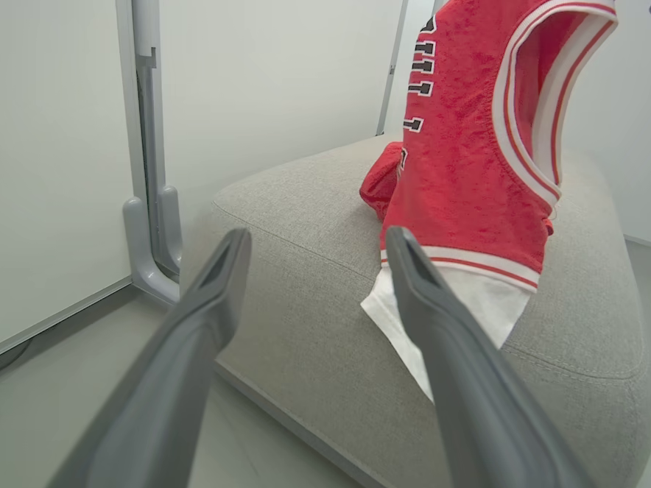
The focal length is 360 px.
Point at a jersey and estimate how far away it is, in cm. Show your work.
Pixel: (468, 143)
Edge pixels: (408, 94), (562, 123)
Size in the image = sqrt((562 - 408)**2 + (123 - 94)**2) = 157 px
Real size ~ 12.6 cm
Distance from the camera = focal length * real size / size in the image = 360 * 12.6 / 157 = 28.9 cm
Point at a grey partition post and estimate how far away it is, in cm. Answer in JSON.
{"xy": [156, 237], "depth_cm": 74.1}
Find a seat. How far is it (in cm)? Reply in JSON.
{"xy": [299, 202], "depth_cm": 46.2}
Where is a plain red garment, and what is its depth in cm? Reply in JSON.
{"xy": [379, 182], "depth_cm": 39.5}
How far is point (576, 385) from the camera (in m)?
0.277
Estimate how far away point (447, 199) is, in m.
0.305
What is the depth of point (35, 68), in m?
0.464
